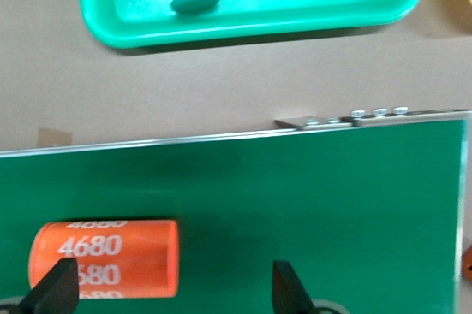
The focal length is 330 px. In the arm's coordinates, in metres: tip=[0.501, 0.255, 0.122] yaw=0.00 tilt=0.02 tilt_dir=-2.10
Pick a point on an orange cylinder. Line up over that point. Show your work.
Orange cylinder: pixel (104, 256)
Going straight down, the gripper lands at: (183, 226)
Offset right in the image ≈ -0.044 m
Offset up in the image ≈ -0.005 m
Image right, in the arm's axes = (cos(yaw), sin(yaw)) = (cos(0.00), sin(0.00)) = (1.000, 0.000)
Image up, in the arm's axes = (-sin(yaw), cos(yaw)) = (0.000, 1.000)
Move = offset right * image right + offset up * image up = -0.044 * (1.000, 0.000) + (-0.005) * (0.000, 1.000) = (-0.044, -0.005) m
New position = tip + move = (0.501, 0.255) + (-0.044, -0.005) = (0.457, 0.250) m
Length of the move = sqrt((-0.044)^2 + (-0.005)^2) = 0.044 m
Already lined up (within 0.02 m)? 0.044 >= 0.02, so no
